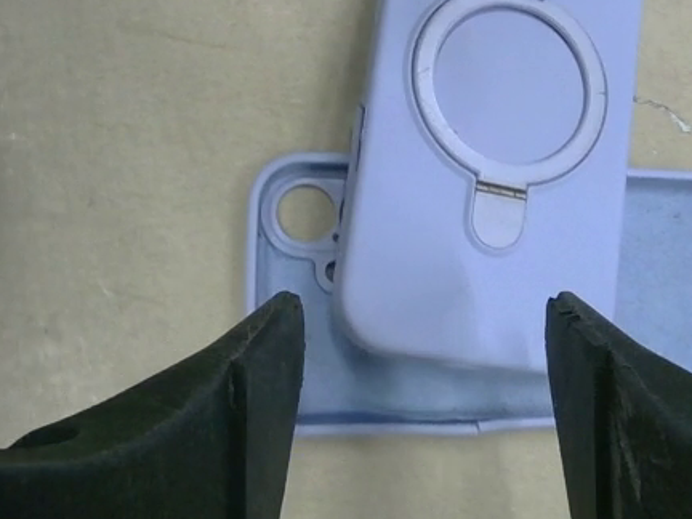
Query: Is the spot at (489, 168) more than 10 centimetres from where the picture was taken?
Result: yes
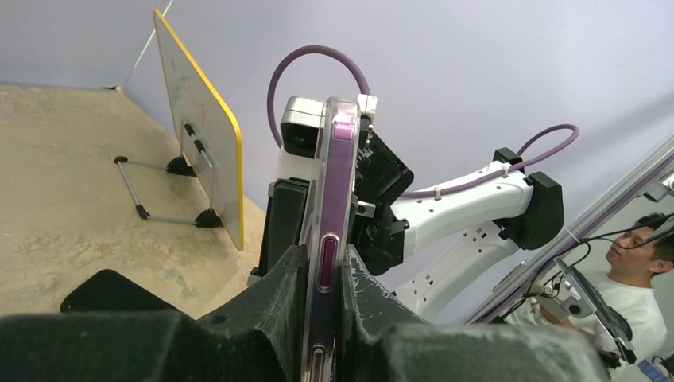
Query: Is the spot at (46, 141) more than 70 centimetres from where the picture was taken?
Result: no
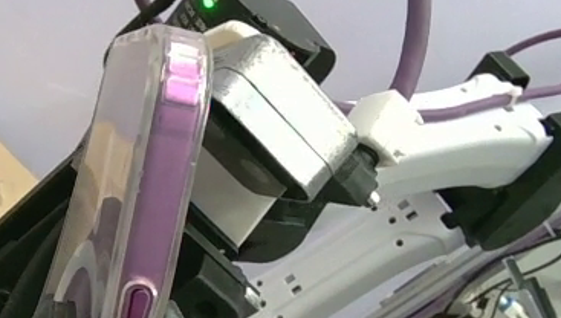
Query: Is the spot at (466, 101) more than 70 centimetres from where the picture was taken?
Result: no
